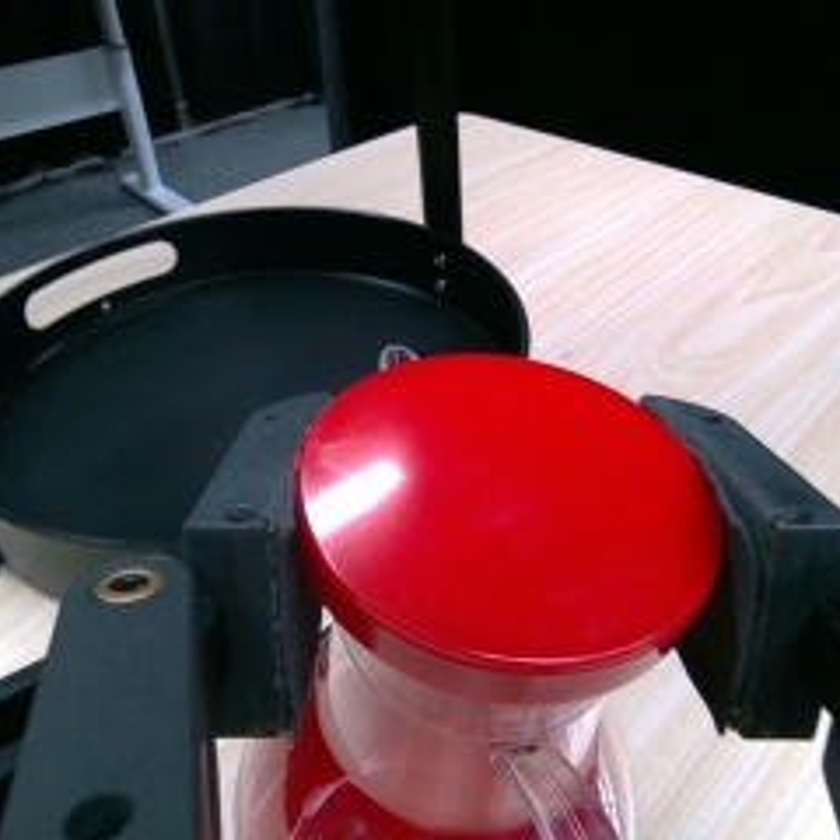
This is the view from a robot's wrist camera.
Depth of the red lid at <509, 509> from the viewer? Answer: 8.0 centimeters
I'm curious how wide the red lid at <509, 509> is. Answer: 4.4 centimeters
